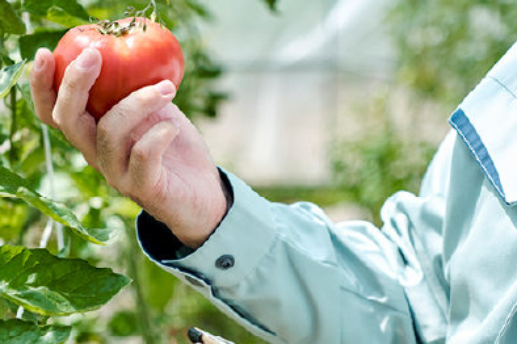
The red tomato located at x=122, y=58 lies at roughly 66.8 centimeters from the camera.
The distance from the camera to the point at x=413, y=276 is 93.2 centimeters.
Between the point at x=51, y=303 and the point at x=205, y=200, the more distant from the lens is the point at x=205, y=200.
